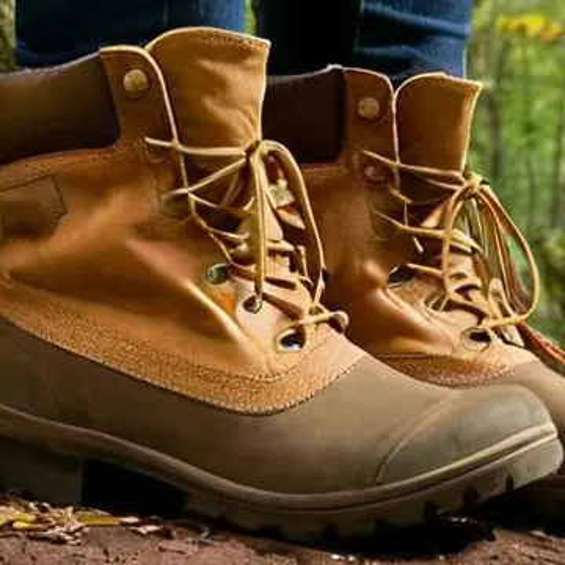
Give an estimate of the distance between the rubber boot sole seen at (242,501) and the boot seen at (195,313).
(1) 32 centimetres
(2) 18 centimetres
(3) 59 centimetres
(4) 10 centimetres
(4)
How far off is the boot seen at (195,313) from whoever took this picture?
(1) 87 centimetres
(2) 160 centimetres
(1)
